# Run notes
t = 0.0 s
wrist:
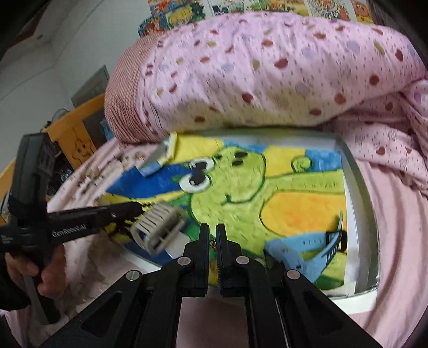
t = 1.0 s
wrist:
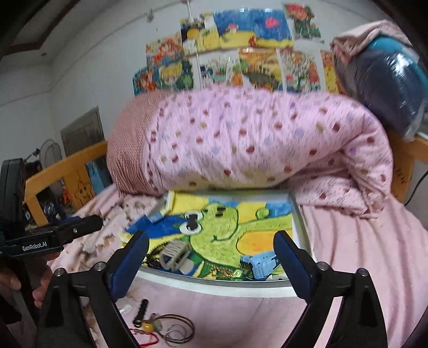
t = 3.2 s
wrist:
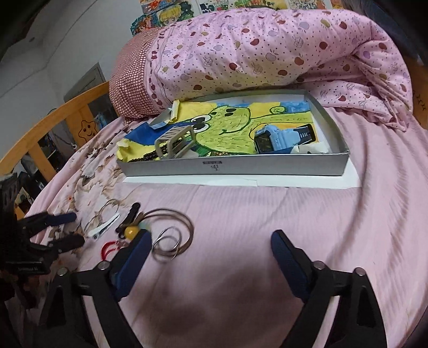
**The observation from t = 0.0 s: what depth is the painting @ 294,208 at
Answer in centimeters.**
18.0

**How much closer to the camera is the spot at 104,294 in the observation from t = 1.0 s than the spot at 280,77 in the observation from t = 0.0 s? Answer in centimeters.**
11.6

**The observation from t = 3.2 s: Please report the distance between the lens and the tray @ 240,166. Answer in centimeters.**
18.3

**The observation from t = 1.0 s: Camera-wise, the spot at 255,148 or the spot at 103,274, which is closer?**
spot at 103,274

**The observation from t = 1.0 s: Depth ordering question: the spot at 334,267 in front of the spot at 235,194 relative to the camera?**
yes

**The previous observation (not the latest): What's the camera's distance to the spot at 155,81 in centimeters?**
96.8

